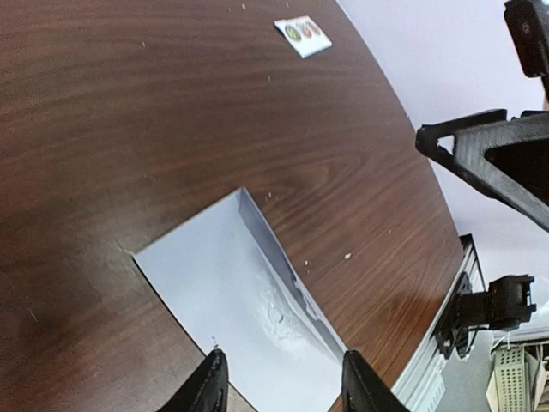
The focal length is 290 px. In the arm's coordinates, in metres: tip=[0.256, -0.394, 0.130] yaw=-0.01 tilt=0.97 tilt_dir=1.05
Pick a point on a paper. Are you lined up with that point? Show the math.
Paper: pixel (220, 270)
Spot straight below the gripper: (184, 340)
Error right in the image ≈ 0.024 m
Error up in the image ≈ 0.055 m
Image right, in the arm's axes = (cos(yaw), sin(yaw)) = (cos(-0.01), sin(-0.01)) = (1.000, -0.010)
Image up, in the arm's axes = (-sin(yaw), cos(yaw)) = (0.010, 1.000)
Move = error right × image right + error up × image up = 0.024 × (1.000, -0.010) + 0.055 × (0.010, 1.000) = (0.025, 0.055) m
Target = tip + move = (0.256, -0.394) + (0.025, 0.055) = (0.281, -0.339) m
Distance to move = √(0.025² + 0.055²) = 0.060 m
Lined up (within 0.02 m)? 0.060 ≥ 0.02, so no
